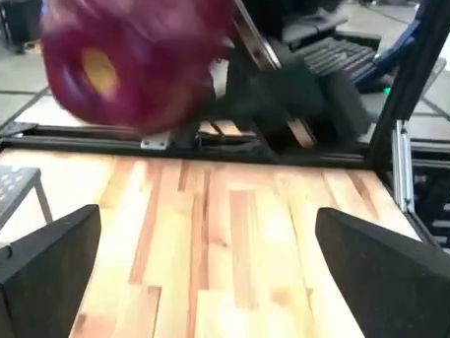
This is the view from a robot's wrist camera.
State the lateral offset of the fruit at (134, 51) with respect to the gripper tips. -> Probably 2.6cm to the left.
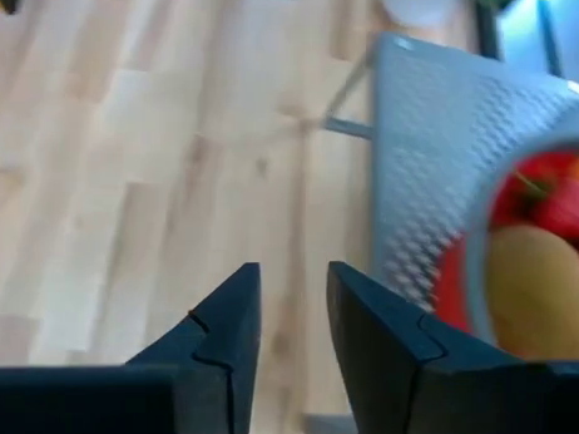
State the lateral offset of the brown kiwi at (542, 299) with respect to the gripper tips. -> Probably 11.2cm to the right.
